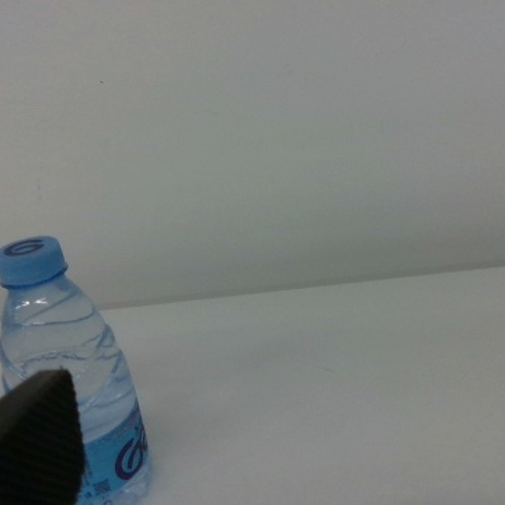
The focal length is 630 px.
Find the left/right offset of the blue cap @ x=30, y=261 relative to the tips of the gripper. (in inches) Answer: 5.2 inches left to line up with the blue cap @ x=30, y=261.
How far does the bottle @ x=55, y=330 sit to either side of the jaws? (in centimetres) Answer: Around 11.8 centimetres left.
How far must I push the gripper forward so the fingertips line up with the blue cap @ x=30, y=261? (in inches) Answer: 7.9 inches.
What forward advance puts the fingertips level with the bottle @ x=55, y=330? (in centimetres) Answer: 19.0 centimetres more.
